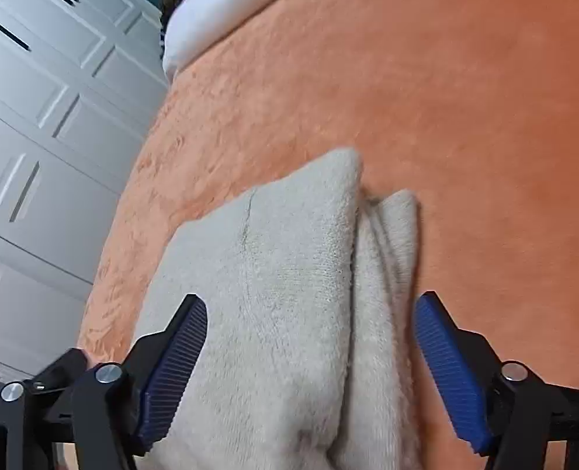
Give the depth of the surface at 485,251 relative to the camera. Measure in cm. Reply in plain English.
Seen from the camera, the surface at 485,251 lies at a depth of 19.4cm.
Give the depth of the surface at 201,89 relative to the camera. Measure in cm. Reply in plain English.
Seen from the camera, the surface at 201,89 lies at a depth of 75.9cm.
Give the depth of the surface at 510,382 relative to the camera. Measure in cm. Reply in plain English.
Seen from the camera, the surface at 510,382 lies at a depth of 6.8cm.
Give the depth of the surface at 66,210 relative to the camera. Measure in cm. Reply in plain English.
Seen from the camera, the surface at 66,210 lies at a depth of 122.4cm.
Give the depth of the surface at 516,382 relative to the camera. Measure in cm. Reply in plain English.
Seen from the camera, the surface at 516,382 lies at a depth of 6.8cm.
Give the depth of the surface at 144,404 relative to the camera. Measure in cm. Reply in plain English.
Seen from the camera, the surface at 144,404 lies at a depth of 7.3cm.
